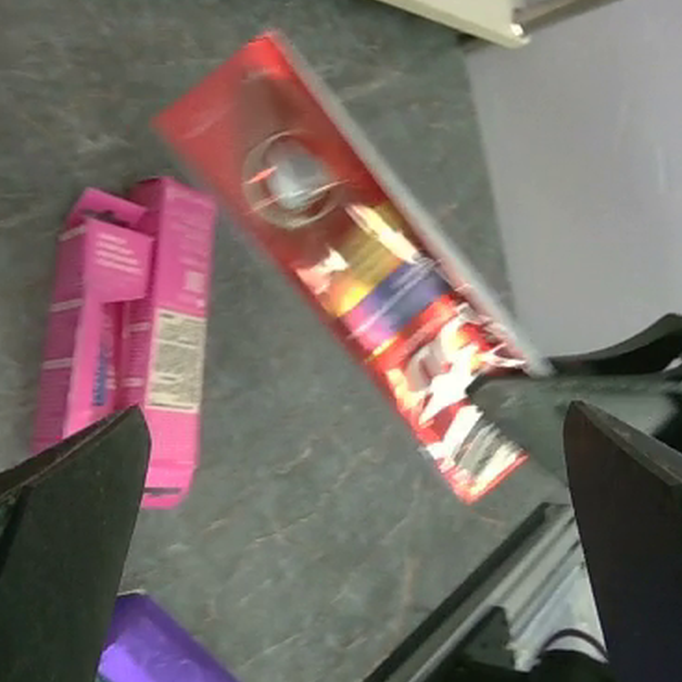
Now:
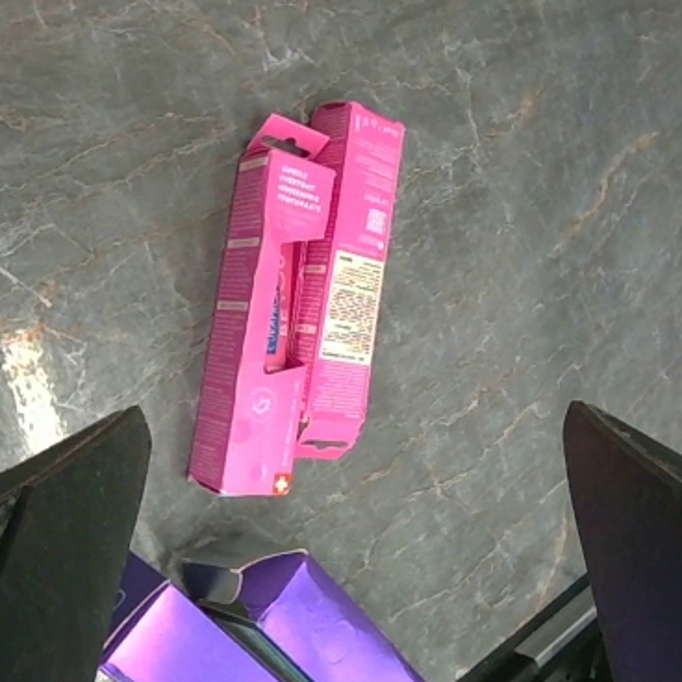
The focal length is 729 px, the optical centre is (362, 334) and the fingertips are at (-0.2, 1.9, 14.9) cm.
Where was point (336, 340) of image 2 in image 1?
[162, 390]
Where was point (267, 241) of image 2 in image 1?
[89, 301]
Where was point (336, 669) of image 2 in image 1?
out of view
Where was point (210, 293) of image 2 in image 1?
[36, 355]
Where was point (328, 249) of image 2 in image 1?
[150, 308]
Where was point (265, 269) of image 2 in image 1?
[88, 327]
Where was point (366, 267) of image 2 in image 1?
[187, 323]
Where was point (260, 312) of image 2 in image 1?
[84, 366]
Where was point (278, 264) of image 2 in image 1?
[102, 322]
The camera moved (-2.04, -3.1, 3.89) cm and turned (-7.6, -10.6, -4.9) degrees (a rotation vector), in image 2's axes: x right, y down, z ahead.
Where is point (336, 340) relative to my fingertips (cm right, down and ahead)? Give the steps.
In image 1: (162, 390)
Lens distortion: small
With the camera's turn undone = (162, 390) rotated by (7.6, 10.6, 4.9) degrees = (302, 282)
Parallax in y = 282 - 340 = -58 px
Pixels from centre = 282 - 334 = -52 px
Depth = (focal length * move down - pixels from centre * move ahead) / parallax = (729 * (-3.1) - (-52) * 3.89) / (-58) = (-2259.9 - (-202.28)) / (-58) = -2057.62 / (-58) = 35.5 cm
Right of the camera = (x - centre x) * depth / focal length = (336 - 362) * 35.5 / 729 = -1.3 cm
Down from the camera = (y - centre y) * depth / focal length = (340 - 334) * 35.5 / 729 = 0.3 cm
Offset = (right, down, depth) - fingertips = (-1.3, 0.3, 35.5) - (-0.2, 1.9, 14.9) = (-1.1, -1.6, 20.6) cm
Is that point where the fingertips would close? no
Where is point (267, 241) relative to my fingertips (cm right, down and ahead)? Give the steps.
In image 1: (89, 301)
Lens distortion: small
With the camera's turn undone = (89, 301) rotated by (7.6, 10.6, 4.9) degrees = (239, 190)
Parallax in y = 190 - 241 = -51 px
Pixels from centre = 190 - 334 = -144 px
Depth = (focal length * move down - pixels from centre * move ahead) / parallax = (729 * (-3.1) - (-144) * 3.89) / (-51) = (-2259.9 - (-560.16)) / (-51) = -1699.74 / (-51) = 33.3 cm
Right of the camera = (x - centre x) * depth / focal length = (267 - 362) * 33.3 / 729 = -4.3 cm
Down from the camera = (y - centre y) * depth / focal length = (241 - 334) * 33.3 / 729 = -4.2 cm
Offset = (right, down, depth) - fingertips = (-4.3, -4.2, 33.3) - (-0.2, 1.9, 14.9) = (-4.1, -6.1, 18.4) cm
Is that point where the fingertips would close? no
